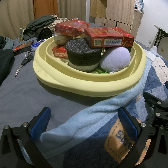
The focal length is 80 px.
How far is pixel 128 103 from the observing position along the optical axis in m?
0.10

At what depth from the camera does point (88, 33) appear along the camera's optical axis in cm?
10.2

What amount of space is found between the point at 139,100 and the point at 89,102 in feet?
0.28

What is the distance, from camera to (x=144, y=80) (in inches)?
4.90

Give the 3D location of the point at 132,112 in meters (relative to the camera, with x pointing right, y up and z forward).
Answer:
(0.074, -0.042, 0.098)

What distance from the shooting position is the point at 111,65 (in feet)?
0.40

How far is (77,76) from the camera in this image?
0.11 metres

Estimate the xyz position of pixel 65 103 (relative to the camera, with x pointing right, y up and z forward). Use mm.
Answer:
(-27, -28, 112)

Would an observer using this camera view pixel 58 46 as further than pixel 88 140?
Yes

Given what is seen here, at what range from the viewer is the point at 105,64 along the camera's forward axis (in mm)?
125

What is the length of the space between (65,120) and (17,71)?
0.17 metres

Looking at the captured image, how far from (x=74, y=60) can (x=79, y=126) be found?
93 mm

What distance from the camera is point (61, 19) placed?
0.35 m

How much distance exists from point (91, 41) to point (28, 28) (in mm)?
413

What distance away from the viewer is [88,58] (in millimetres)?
112

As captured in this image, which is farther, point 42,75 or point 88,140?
point 42,75

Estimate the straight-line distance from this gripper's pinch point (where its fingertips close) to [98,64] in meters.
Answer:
0.08

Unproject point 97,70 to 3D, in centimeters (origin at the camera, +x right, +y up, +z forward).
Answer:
(2.4, 2.3, 13.5)

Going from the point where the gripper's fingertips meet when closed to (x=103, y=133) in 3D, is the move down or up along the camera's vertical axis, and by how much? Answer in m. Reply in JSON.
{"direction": "down", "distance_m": 0.026}

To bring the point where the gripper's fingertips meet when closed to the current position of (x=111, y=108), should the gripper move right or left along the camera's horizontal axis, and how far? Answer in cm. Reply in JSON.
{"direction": "right", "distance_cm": 3.6}

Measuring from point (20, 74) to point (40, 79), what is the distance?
0.307ft

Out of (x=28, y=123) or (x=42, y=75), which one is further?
(x=42, y=75)

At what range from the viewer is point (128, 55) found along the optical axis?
4.33 inches

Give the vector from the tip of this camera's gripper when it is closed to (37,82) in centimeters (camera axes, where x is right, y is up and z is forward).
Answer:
(-8.9, 4.1, 0.4)

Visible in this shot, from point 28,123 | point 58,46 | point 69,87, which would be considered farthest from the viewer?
point 58,46

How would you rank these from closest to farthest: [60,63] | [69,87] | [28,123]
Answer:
[28,123], [69,87], [60,63]

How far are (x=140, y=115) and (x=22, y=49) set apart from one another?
0.36 meters
